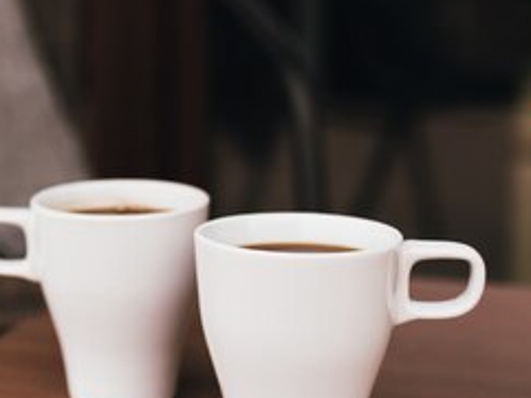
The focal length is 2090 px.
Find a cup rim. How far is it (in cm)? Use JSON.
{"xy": [298, 231], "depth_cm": 90.4}
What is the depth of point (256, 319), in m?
0.839
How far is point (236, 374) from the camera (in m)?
0.859
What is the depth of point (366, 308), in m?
0.838
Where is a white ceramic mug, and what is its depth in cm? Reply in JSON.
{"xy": [309, 330], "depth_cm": 83.3}
